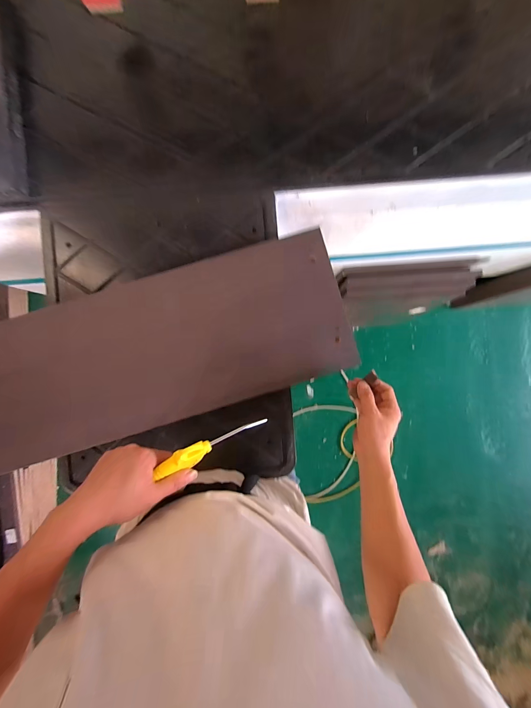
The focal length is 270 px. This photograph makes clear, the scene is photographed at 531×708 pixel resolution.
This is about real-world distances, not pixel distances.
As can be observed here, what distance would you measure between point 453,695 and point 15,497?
64.67 inches

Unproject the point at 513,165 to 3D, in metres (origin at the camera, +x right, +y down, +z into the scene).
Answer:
(0.532, -0.405, 0.589)

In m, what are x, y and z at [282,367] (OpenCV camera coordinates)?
(0.039, 0.031, 0.651)

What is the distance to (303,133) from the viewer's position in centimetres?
57.8

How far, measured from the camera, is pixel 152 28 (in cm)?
56.8

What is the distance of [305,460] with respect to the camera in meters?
1.472

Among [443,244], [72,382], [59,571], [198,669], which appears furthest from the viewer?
[72,382]

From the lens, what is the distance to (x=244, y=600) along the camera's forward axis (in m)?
0.248

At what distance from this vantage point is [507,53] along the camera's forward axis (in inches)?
22.49

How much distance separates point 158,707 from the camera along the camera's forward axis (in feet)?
0.599

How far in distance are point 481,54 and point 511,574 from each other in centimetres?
229.4

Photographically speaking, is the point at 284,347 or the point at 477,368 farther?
the point at 477,368

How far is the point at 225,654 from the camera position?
0.210 metres

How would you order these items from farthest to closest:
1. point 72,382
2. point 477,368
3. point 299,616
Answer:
point 477,368, point 72,382, point 299,616

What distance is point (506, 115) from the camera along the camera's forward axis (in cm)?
57.7

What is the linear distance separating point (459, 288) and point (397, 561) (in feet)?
2.881

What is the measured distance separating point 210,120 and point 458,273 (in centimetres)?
84.2

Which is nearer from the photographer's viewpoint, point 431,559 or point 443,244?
point 443,244

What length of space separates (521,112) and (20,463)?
4.632 ft

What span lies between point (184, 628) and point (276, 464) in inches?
14.37

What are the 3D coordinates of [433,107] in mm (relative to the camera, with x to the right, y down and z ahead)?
(363, -533, 594)

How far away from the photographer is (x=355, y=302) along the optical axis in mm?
1350

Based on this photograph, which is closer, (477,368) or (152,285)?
(152,285)
